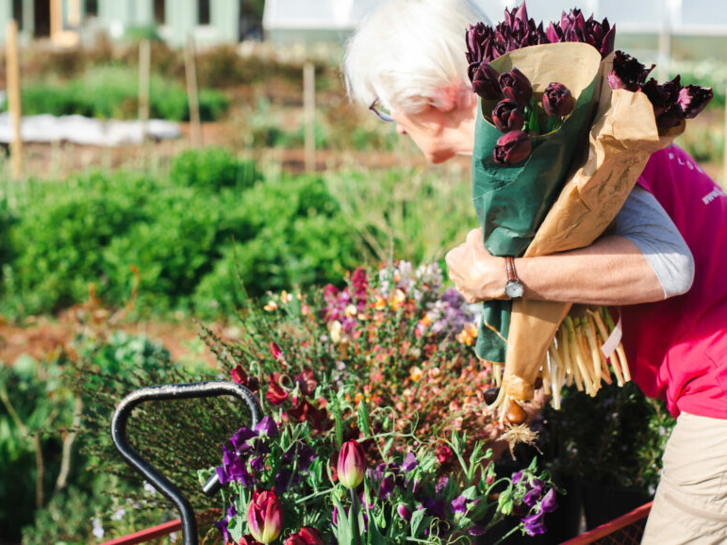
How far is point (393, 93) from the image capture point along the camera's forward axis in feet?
5.28

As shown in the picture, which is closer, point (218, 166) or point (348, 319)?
point (348, 319)

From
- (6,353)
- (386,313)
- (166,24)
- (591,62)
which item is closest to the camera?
(591,62)

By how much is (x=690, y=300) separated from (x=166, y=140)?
1127 centimetres

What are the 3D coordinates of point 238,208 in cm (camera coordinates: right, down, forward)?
(-91, -46, 635)

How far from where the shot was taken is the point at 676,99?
1235mm

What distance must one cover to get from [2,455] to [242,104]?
481 inches

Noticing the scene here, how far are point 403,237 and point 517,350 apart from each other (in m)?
3.75

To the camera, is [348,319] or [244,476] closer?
[244,476]

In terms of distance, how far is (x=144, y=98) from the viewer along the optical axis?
9.87m

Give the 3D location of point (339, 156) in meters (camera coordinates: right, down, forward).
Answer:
(-0.28, -1.37, 10.34)

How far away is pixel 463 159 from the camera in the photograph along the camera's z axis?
10.4 meters

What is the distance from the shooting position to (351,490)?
1.31m

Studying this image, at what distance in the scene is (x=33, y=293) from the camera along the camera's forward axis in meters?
5.95

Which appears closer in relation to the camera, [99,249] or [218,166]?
[99,249]

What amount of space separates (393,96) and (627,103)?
517mm

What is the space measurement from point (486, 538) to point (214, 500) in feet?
1.85

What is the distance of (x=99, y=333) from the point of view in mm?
3522

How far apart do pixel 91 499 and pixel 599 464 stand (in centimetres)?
201

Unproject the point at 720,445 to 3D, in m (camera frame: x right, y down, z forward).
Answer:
(0.62, 0.30, 1.52)

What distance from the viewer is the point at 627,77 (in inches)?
50.3

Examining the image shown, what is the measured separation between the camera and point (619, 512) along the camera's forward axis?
212 centimetres

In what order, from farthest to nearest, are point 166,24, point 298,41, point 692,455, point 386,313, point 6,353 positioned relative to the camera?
1. point 166,24
2. point 298,41
3. point 6,353
4. point 386,313
5. point 692,455
